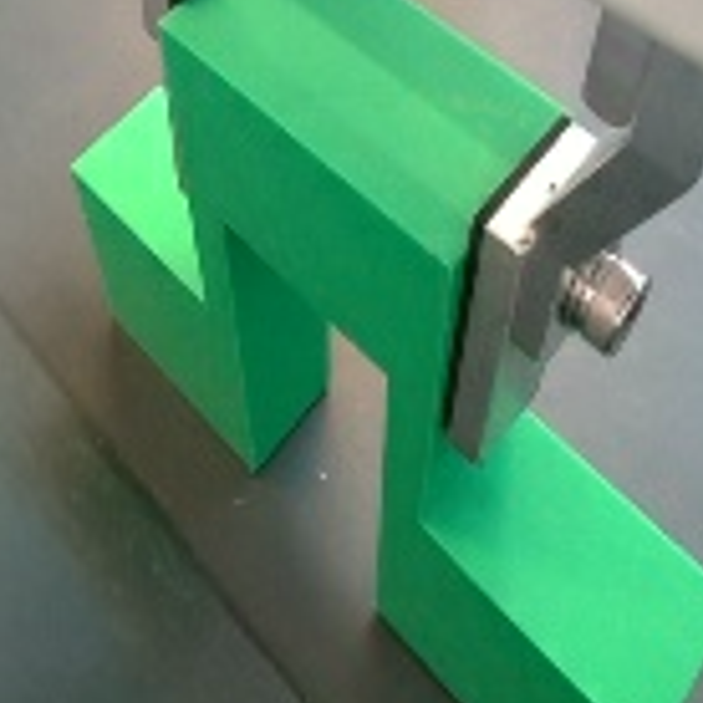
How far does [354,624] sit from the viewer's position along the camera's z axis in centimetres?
19.1

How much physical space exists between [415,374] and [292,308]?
6.8cm

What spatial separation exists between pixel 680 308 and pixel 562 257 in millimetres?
144

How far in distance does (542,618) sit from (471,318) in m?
0.052

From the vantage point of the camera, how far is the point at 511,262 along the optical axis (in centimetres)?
11.0

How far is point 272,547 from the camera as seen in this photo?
0.199m

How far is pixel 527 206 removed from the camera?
111 mm

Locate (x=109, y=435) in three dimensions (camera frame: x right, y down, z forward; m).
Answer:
(-0.066, 0.017, 0.213)

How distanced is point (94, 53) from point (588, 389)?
0.189m

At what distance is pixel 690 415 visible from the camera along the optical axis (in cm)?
22.1

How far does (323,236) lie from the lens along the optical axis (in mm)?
132

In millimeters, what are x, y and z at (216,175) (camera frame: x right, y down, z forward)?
(-25, -24, 148)

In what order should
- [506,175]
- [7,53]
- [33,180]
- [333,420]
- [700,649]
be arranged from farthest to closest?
[7,53] → [33,180] → [333,420] → [700,649] → [506,175]

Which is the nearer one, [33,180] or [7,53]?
[33,180]

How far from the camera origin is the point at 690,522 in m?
0.206

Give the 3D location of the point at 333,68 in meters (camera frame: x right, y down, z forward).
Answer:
(-0.003, -0.034, 0.130)

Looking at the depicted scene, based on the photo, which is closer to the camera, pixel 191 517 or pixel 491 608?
pixel 491 608

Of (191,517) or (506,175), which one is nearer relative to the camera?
(506,175)

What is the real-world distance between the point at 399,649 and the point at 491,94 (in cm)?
10.4

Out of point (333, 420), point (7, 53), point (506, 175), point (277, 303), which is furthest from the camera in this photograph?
point (7, 53)

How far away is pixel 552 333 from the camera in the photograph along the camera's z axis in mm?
118

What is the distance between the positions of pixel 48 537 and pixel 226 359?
0.167 feet

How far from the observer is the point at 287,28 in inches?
5.31
